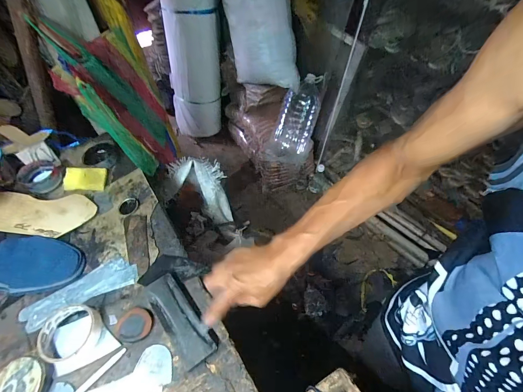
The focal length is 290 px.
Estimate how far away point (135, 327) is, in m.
0.46
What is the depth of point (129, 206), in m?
0.62
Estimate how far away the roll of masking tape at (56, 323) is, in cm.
46.2
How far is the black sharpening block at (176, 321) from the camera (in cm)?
45.8
